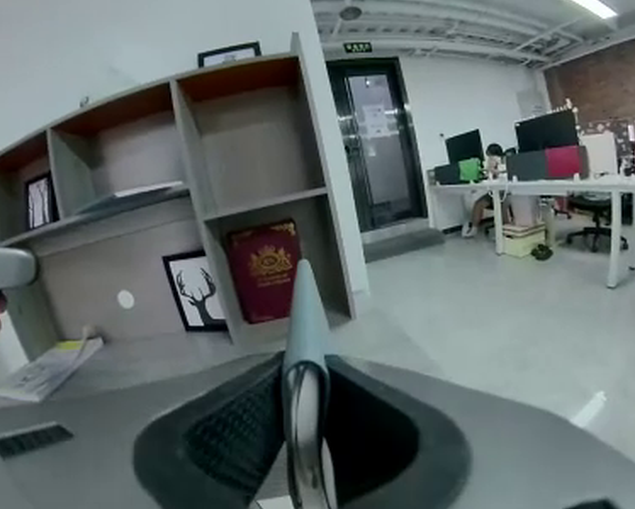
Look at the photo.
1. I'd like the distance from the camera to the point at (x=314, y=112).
I'd estimate 44.1 centimetres.
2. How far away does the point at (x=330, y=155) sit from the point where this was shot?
58.6 centimetres, roughly.
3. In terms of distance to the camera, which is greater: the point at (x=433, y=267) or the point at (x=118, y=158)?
The point at (x=433, y=267) lies farther out.
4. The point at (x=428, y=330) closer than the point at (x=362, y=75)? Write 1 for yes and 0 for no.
1
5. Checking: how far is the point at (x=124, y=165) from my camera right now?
Roughly 51.3 centimetres.
